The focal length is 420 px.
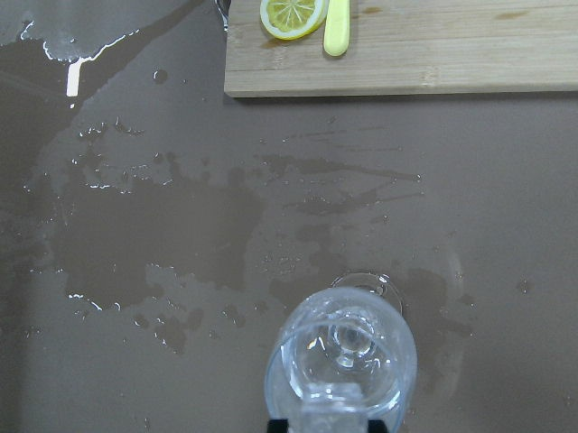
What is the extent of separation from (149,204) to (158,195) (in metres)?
0.014

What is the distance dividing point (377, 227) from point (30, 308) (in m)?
0.384

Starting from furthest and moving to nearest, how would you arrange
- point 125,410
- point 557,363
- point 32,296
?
point 32,296 → point 125,410 → point 557,363

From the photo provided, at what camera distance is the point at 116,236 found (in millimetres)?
436

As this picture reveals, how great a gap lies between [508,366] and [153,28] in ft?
1.523

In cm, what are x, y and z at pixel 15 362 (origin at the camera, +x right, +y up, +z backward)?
(-30.3, -16.3, -45.9)

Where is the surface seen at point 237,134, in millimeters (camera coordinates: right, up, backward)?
(-51, 79, -409)

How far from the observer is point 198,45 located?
424mm

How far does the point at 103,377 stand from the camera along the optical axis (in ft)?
1.416

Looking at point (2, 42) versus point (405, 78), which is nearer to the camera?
point (405, 78)

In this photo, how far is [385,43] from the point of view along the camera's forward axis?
1.187 feet

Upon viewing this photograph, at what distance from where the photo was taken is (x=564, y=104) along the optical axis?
0.341 m

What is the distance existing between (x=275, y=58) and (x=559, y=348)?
0.345 m

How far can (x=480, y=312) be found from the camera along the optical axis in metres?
0.348

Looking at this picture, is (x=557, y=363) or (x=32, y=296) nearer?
(x=557, y=363)

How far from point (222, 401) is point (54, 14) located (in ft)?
1.505

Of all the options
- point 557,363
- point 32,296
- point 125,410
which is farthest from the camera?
point 32,296

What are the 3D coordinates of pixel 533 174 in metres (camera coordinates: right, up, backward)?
(0.201, 0.034, -0.344)

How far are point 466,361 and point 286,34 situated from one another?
32.4 centimetres

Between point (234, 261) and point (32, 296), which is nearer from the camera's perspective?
point (234, 261)

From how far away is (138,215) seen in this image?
1.414 ft

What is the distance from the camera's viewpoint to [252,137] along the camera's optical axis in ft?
1.330

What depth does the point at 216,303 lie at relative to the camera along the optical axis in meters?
0.406
